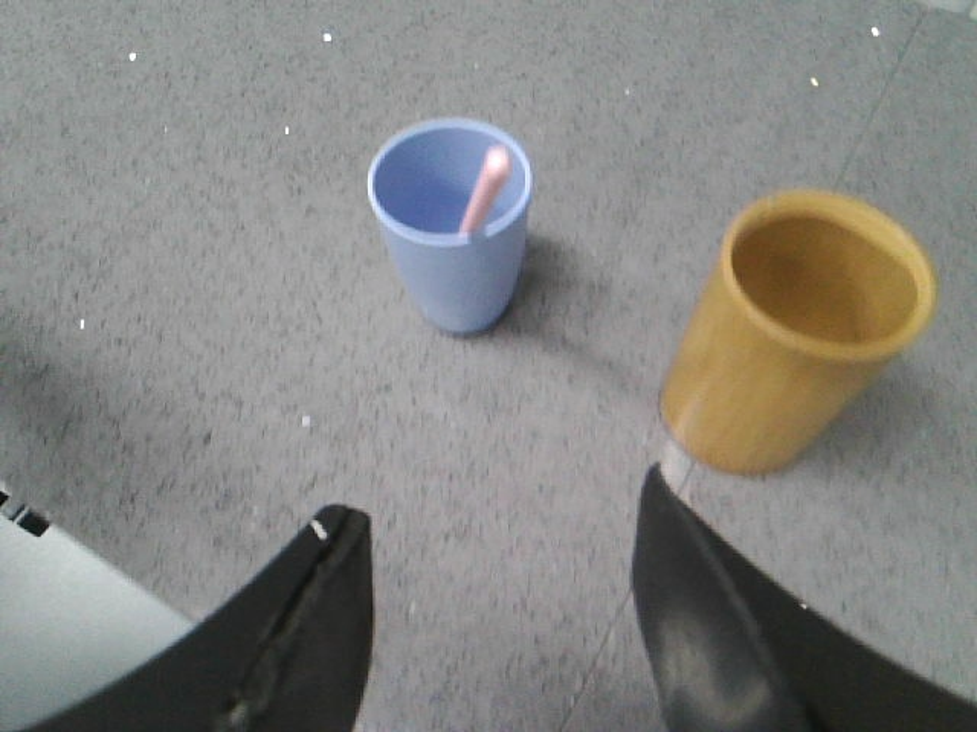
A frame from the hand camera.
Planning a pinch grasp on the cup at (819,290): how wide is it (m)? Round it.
That'd be about 0.08m.
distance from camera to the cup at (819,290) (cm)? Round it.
The cup at (819,290) sits about 35cm away.
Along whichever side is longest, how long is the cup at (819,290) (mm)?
143mm or so.
